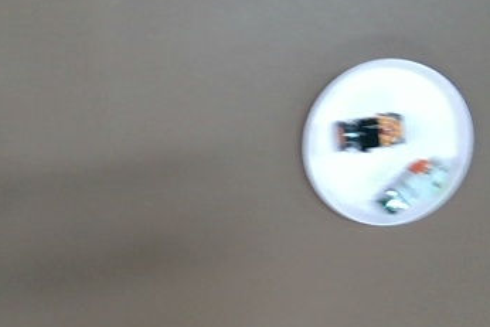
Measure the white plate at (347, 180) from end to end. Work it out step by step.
True size ≈ 18.9 cm
Edges: (303, 142), (472, 142)
Apparent size = 472 − 303 = 169 px
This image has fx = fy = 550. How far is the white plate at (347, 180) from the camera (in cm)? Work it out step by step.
Distance = focal length × true size ÷ apparent size = 550 × 18.9 ÷ 169 = 61.5 cm
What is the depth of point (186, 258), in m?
0.65
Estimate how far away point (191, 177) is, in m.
0.63
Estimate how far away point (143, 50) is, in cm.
59.6
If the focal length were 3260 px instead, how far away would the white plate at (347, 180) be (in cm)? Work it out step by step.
Distance = focal length × true size ÷ apparent size = 3260 × 18.9 ÷ 169 = 364.6 cm
